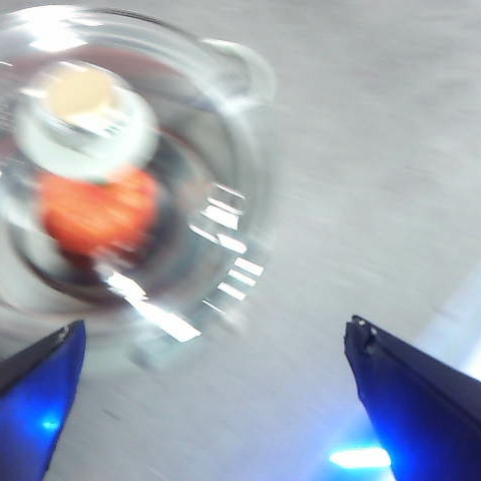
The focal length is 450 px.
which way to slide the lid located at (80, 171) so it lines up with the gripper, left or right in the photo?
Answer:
Right.
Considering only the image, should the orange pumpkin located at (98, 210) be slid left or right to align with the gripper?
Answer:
Right.
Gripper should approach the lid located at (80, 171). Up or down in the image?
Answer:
Up.
